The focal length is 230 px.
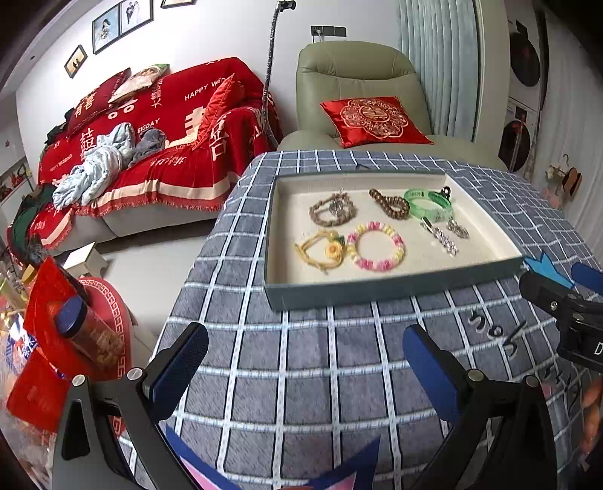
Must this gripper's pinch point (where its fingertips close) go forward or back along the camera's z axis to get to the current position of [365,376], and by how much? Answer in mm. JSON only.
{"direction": "forward", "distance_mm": 21}

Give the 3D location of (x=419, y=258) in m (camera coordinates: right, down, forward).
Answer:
(0.124, 0.001, 0.230)

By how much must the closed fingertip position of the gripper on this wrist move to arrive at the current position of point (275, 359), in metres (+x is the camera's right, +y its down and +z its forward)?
(-0.023, 0.045, 0.039)

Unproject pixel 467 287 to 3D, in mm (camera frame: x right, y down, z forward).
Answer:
(170, 30, 199)

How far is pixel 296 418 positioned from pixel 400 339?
4.01 inches

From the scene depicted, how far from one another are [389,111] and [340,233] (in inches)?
37.84

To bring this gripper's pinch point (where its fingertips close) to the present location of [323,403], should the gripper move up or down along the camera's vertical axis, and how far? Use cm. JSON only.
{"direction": "down", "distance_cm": 6.7}

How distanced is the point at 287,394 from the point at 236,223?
8.78 inches

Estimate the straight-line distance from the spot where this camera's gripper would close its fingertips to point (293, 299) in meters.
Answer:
0.058

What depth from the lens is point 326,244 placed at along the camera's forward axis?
0.841 feet

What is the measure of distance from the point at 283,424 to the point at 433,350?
0.376ft

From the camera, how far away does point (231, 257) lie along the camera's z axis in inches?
10.04

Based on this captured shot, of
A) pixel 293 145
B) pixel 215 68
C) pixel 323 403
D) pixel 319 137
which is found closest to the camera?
pixel 323 403

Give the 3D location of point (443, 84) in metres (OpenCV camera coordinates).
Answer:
(0.804, -1.000, 0.882)

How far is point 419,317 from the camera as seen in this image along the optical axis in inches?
7.18

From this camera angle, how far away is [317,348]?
0.567ft

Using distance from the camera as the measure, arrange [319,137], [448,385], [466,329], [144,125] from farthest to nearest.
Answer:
[144,125]
[319,137]
[466,329]
[448,385]

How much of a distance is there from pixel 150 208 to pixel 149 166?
21.4 centimetres

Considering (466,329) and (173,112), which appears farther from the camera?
(173,112)

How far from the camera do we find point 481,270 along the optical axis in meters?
0.181

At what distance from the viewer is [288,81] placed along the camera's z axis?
127.7cm

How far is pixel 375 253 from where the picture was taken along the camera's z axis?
24.0 centimetres

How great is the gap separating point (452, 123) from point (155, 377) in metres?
1.511

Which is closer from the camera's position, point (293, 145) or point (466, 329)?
point (466, 329)

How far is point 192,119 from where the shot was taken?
3.815 feet

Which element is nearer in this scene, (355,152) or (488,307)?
(488,307)

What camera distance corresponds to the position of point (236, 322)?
0.644 feet
